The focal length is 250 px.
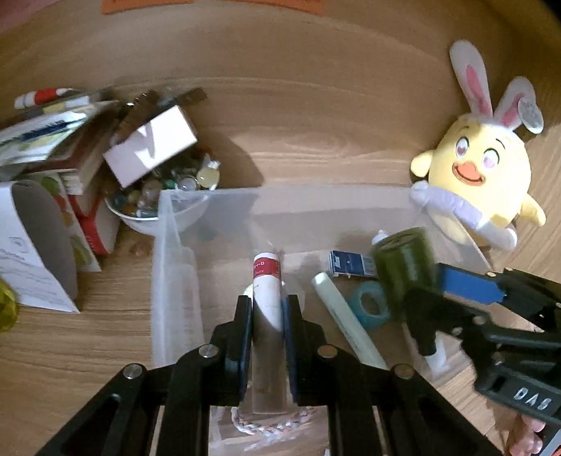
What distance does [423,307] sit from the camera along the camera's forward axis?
118mm

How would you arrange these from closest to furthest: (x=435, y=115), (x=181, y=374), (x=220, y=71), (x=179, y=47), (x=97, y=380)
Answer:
(x=181, y=374) → (x=97, y=380) → (x=179, y=47) → (x=220, y=71) → (x=435, y=115)

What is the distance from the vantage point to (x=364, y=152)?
0.311m

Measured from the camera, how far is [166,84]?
0.636 ft

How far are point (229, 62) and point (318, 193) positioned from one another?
5.98 inches

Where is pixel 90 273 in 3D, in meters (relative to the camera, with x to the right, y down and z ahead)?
(-0.177, 0.041, 0.181)

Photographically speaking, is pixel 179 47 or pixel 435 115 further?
pixel 435 115

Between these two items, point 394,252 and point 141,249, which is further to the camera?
point 141,249

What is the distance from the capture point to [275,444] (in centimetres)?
11.9

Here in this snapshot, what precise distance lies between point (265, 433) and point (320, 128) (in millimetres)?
295

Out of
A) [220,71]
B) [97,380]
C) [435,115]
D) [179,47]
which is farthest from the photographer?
[435,115]

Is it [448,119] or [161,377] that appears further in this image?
[448,119]

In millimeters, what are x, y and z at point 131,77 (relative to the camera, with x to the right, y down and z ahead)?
(-138, -146, 174)

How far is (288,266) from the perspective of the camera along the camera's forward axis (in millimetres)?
226

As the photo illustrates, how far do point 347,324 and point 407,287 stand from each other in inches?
2.48

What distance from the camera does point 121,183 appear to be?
0.169 metres

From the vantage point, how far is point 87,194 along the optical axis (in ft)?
0.496

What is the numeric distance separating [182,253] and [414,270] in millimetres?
166

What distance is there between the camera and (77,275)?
176 millimetres

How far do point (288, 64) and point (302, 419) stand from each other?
0.298 m

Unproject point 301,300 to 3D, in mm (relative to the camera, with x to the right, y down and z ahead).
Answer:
(18, 61, 204)

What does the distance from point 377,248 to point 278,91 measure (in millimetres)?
184

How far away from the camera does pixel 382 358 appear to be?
0.173 m
